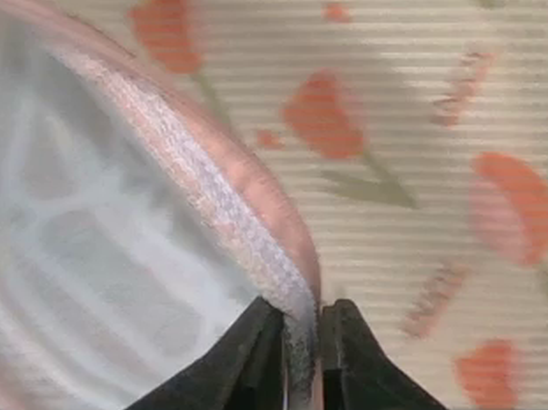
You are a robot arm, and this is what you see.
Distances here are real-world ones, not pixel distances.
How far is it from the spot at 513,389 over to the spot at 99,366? 4.4 in
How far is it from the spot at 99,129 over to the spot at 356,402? 5.7 in
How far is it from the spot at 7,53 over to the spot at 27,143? 1.0 in
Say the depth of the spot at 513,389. 7.6 in
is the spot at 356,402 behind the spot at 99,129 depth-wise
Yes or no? no
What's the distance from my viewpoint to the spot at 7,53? 8.4 in
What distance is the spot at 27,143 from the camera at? 8.5 in
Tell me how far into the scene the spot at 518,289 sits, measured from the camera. 7.5 in
